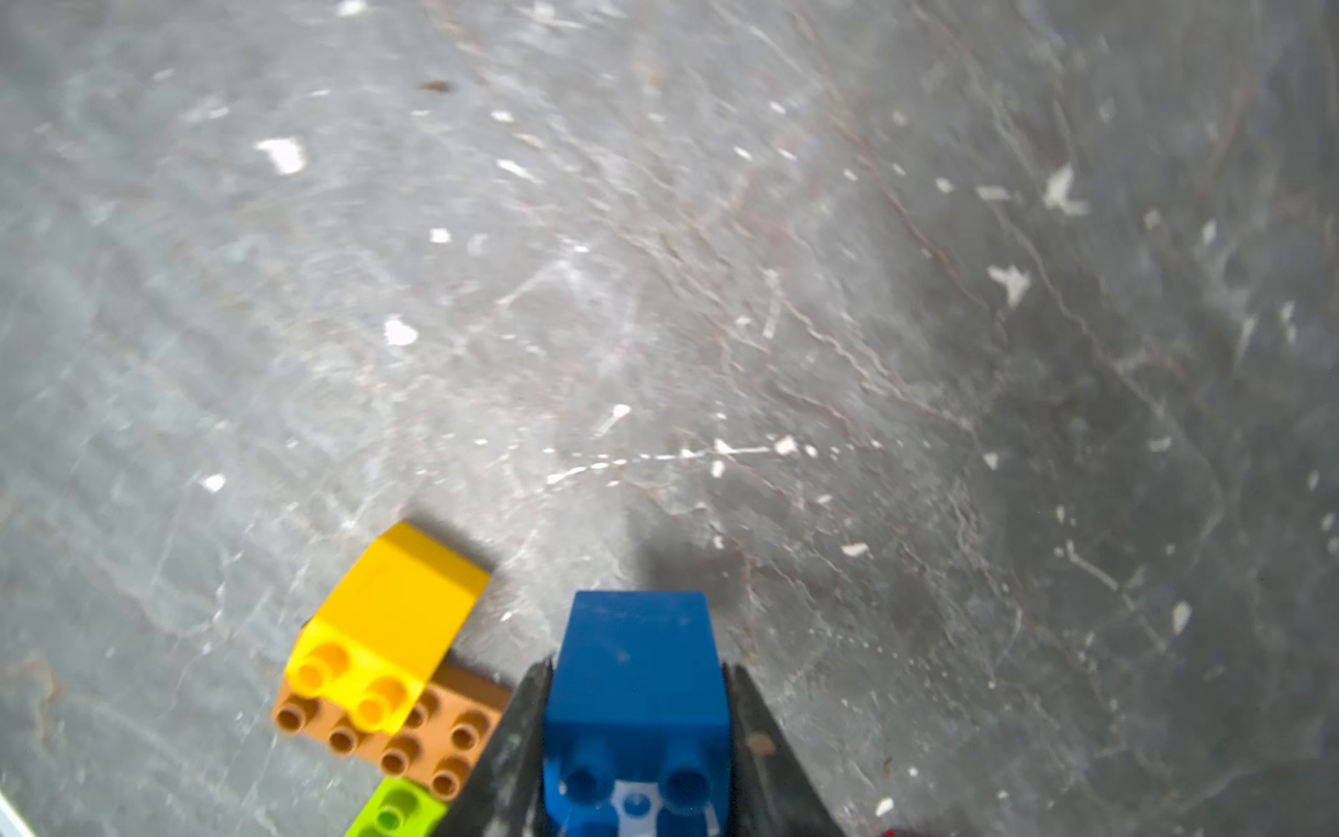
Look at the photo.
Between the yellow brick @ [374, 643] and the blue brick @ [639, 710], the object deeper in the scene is the yellow brick.
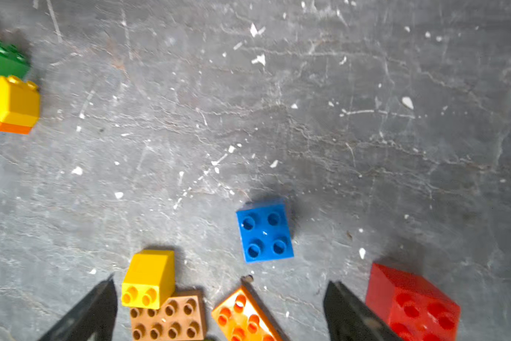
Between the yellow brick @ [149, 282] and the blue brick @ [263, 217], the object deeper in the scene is the yellow brick.
